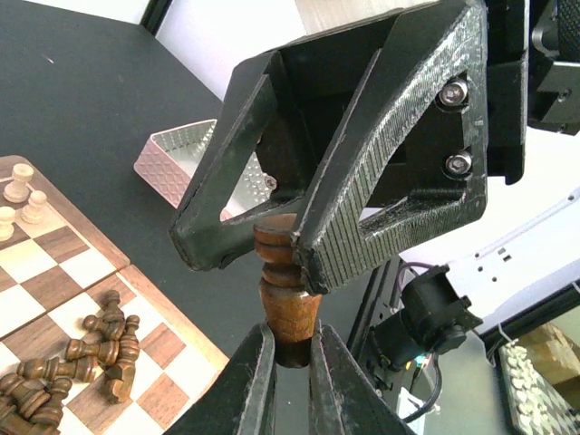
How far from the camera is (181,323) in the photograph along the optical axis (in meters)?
0.312

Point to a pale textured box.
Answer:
(181, 163)

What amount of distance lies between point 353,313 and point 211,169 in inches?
18.88

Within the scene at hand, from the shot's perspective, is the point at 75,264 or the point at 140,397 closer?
the point at 140,397

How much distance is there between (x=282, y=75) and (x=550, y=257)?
0.373 m

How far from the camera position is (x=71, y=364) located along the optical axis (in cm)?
22.7

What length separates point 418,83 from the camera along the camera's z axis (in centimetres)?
8.2

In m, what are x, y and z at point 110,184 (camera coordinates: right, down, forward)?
(-0.206, -0.040, 0.401)

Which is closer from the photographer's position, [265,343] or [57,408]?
[265,343]

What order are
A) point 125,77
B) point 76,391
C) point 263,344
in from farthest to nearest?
point 125,77 → point 76,391 → point 263,344

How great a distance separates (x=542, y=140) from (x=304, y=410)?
60.1 centimetres

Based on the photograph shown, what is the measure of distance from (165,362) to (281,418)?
134mm

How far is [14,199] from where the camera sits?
286mm

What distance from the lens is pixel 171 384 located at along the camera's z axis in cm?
27.1

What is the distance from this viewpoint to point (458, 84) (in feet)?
0.314

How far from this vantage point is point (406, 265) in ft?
2.473

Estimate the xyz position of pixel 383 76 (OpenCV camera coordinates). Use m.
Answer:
(0.022, -0.034, 0.085)

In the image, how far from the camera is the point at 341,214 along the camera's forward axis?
73 millimetres
